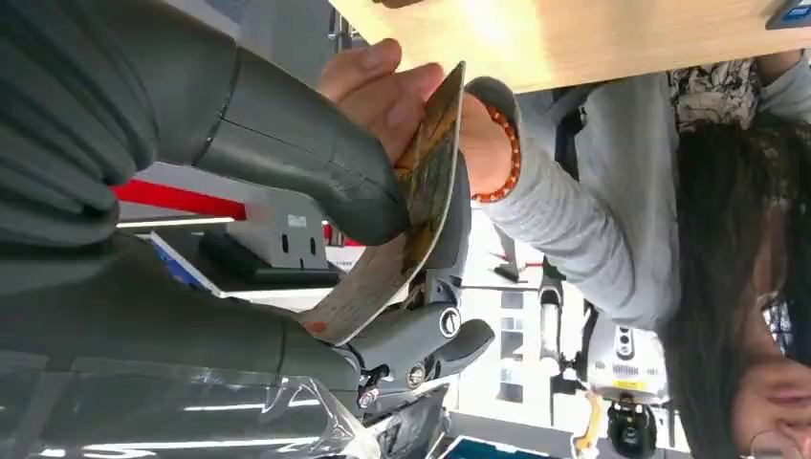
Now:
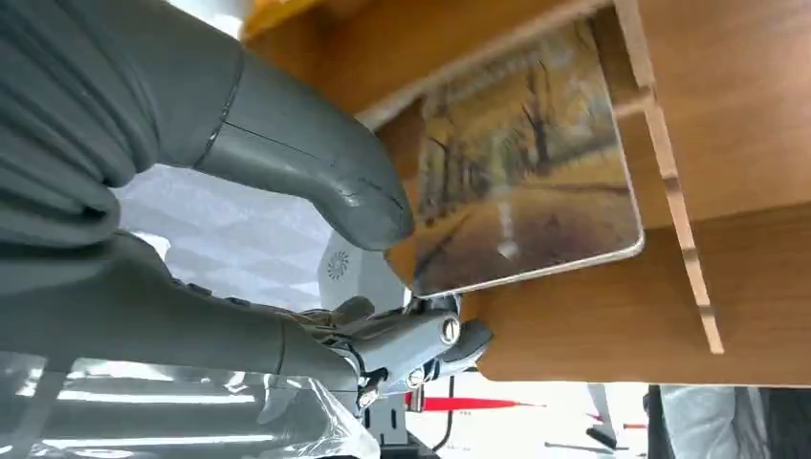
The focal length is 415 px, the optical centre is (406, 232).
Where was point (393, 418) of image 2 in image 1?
[313, 246]
